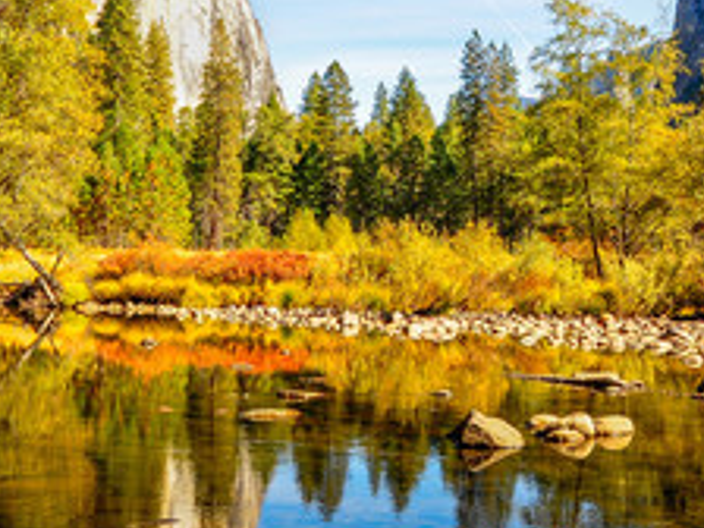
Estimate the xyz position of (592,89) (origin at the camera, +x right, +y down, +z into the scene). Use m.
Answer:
(6.77, -4.92, 28.53)

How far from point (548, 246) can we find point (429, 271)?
3.55 metres

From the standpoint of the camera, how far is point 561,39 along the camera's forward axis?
94.5 feet

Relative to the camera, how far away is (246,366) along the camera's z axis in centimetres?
1728

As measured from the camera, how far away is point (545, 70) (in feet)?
95.1

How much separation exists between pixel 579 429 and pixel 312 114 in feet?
228

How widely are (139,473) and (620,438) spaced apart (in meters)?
5.25

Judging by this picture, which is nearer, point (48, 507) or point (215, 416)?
point (48, 507)

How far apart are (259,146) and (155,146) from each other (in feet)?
61.3

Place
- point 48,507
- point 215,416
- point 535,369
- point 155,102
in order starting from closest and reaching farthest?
point 48,507
point 215,416
point 535,369
point 155,102

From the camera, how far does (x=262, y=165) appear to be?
258ft

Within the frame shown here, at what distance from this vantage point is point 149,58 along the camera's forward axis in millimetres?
74535

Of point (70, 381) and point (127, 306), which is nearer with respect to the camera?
point (70, 381)

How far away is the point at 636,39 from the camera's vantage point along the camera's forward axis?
93.0 feet

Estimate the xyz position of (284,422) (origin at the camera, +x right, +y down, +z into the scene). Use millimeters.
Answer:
(-760, 1782, 12022)

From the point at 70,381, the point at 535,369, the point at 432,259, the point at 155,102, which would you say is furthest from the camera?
the point at 155,102

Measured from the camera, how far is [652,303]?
26.5 m

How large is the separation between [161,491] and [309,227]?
87.8ft

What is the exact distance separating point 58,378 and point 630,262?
53.6ft

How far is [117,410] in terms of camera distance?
12546mm

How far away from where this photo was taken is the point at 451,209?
70693 mm

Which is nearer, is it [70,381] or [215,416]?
[215,416]

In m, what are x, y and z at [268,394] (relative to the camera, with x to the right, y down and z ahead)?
(-1.11, 1.72, 14.16)
